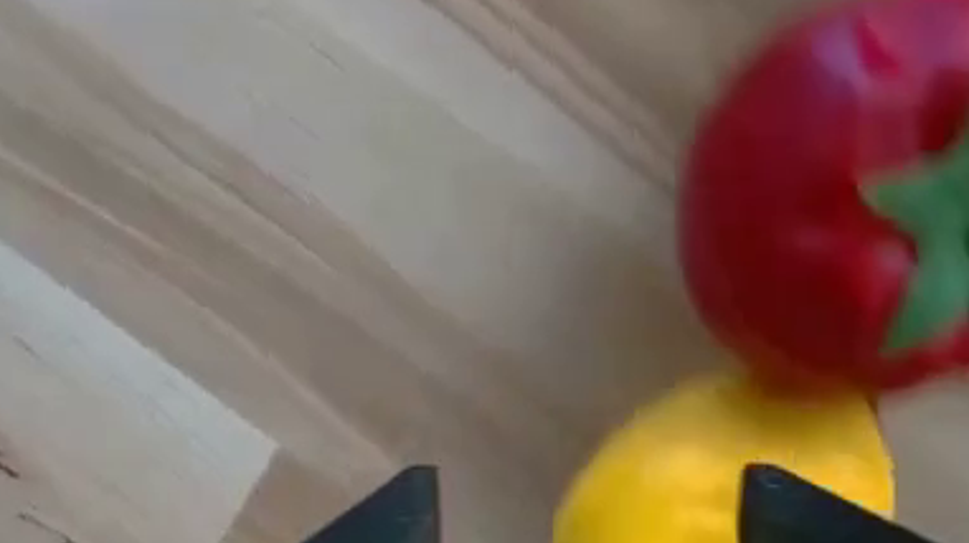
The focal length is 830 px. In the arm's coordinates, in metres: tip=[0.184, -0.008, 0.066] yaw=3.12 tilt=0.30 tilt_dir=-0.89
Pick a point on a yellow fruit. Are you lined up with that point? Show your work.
Yellow fruit: at (645, 539)
Where the gripper would land: (630, 429)
Offset right in the picture ≈ 0.004 m
Offset up in the picture ≈ -0.018 m
Picture right, in the arm's axes = (cos(yaw), sin(yaw)) = (cos(3.12), sin(3.12)) = (-1.000, 0.022)
Picture up, in the arm's axes = (-sin(yaw), cos(yaw)) = (-0.022, -1.000)
Move = offset right × picture right + offset up × picture up = 0.004 × (-1.000, 0.022) + (-0.018) × (-0.022, -1.000) = (-0.004, 0.018) m
New position = tip + move = (0.184, -0.008) + (-0.004, 0.018) = (0.180, 0.010) m
Distance to move = √((-0.004)² + 0.018²) = 0.018 m
Lined up (within 0.02 m)? 0.018 < 0.02, so yes
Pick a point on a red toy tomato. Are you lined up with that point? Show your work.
Red toy tomato: at (922, 150)
Where the gripper would land: (630, 429)
Offset right in the picture ≈ 0.040 m
Offset up in the picture ≈ 0.045 m
Picture right, in the arm's axes = (cos(yaw), sin(yaw)) = (cos(3.12), sin(3.12)) = (-1.000, 0.022)
Picture up, in the arm's axes = (-sin(yaw), cos(yaw)) = (-0.022, -1.000)
Move = offset right × picture right + offset up × picture up = 0.040 × (-1.000, 0.022) + 0.045 × (-0.022, -1.000) = (-0.041, -0.044) m
New position = tip + move = (0.184, -0.008) + (-0.041, -0.044) = (0.143, -0.052) m
Distance to move = √((-0.041)² + (-0.044)²) = 0.060 m
Lined up (within 0.02 m)? 0.060 ≥ 0.02, so no
